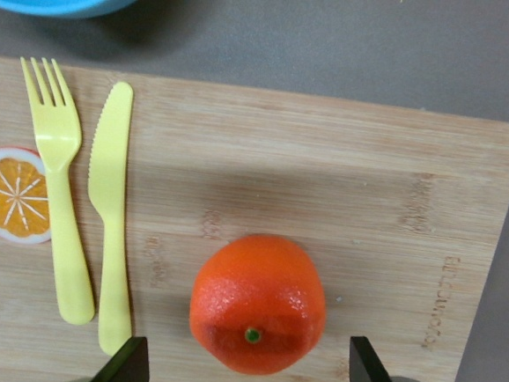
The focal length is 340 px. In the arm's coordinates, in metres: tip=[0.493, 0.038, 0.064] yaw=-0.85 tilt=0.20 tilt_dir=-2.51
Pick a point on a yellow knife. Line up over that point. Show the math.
Yellow knife: at (108, 153)
Spot straight below the gripper: (249, 344)
Error right in the image ≈ -0.082 m
Error up in the image ≈ 0.087 m
Image right, in the arm's axes = (cos(yaw), sin(yaw)) = (cos(-0.85), sin(-0.85)) = (0.660, -0.751)
Image up, in the arm's axes = (-sin(yaw), cos(yaw)) = (0.751, 0.660)
Move = error right · image right + error up · image up = -0.082 · (0.660, -0.751) + 0.087 · (0.751, 0.660) = (0.011, 0.119) m
New position = tip + move = (0.493, 0.038) + (0.011, 0.119) = (0.504, 0.157) m
Distance to move = √(0.011² + 0.119²) = 0.120 m
Lined up before moving (within 0.02 m)? 0.120 ≥ 0.02, so no
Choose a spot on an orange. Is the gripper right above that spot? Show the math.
Orange: at (257, 301)
Spot straight below the gripper: (249, 344)
Error right in the image ≈ 0.004 m
Error up in the image ≈ 0.022 m
Image right, in the arm's axes = (cos(yaw), sin(yaw)) = (cos(-0.85), sin(-0.85)) = (0.660, -0.751)
Image up, in the arm's axes = (-sin(yaw), cos(yaw)) = (0.751, 0.660)
Move = error right · image right + error up · image up = 0.004 · (0.660, -0.751) + 0.022 · (0.751, 0.660) = (0.019, 0.012) m
New position = tip + move = (0.493, 0.038) + (0.019, 0.012) = (0.512, 0.050) m
Distance to move = √(0.019² + 0.012²) = 0.022 m
Lined up (within 0.02 m)? 0.022 ≥ 0.02, so no
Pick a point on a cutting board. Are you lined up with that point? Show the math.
Cutting board: at (393, 195)
Spot straight below the gripper: (249, 344)
Error right in the image ≈ 0.085 m
Error up in the image ≈ 0.057 m
Image right, in the arm's axes = (cos(yaw), sin(yaw)) = (cos(-0.85), sin(-0.85)) = (0.660, -0.751)
Image up, in the arm's axes = (-sin(yaw), cos(yaw)) = (0.751, 0.660)
Move = error right · image right + error up · image up = 0.085 · (0.660, -0.751) + 0.057 · (0.751, 0.660) = (0.099, -0.026) m
New position = tip + move = (0.493, 0.038) + (0.099, -0.026) = (0.592, 0.012) m
Distance to move = √(0.099² + (-0.026)²) = 0.102 m
Lined up (within 0.02 m)? 0.102 ≥ 0.02, so no
